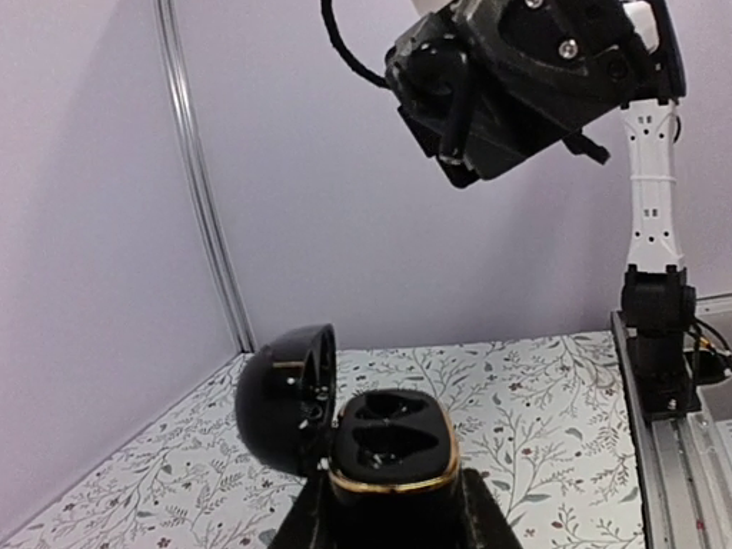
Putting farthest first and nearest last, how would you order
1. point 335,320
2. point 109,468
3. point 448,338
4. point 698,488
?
point 335,320, point 448,338, point 109,468, point 698,488

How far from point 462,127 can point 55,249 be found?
0.72m

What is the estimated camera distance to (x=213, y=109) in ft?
2.93

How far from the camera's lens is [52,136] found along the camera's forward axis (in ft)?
2.08

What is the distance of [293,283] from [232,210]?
0.632 ft

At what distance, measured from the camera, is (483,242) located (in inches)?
30.73

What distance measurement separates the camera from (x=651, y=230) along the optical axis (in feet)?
1.53

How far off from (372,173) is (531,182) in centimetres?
26.5

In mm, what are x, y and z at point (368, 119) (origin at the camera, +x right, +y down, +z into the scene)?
(2, -258, 786)

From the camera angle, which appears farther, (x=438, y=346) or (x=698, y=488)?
(x=438, y=346)

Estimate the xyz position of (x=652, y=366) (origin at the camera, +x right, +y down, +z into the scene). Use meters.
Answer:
(0.341, 0.116, 0.510)

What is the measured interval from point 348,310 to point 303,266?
11.9cm

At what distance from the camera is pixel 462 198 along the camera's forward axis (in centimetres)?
77.1

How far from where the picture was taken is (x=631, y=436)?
45.2 centimetres

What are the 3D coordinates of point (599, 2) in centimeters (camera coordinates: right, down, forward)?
(8.4, -9.8, 14.4)

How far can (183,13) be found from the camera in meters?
0.85

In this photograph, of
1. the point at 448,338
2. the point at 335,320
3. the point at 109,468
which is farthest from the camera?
the point at 335,320

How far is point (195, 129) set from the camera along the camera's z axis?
36.10 inches

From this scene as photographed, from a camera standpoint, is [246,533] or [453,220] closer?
[246,533]

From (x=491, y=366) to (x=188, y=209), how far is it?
2.096 feet

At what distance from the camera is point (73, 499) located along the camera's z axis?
0.54 m

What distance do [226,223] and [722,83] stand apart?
933 mm

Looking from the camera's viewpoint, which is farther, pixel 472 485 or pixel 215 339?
pixel 215 339
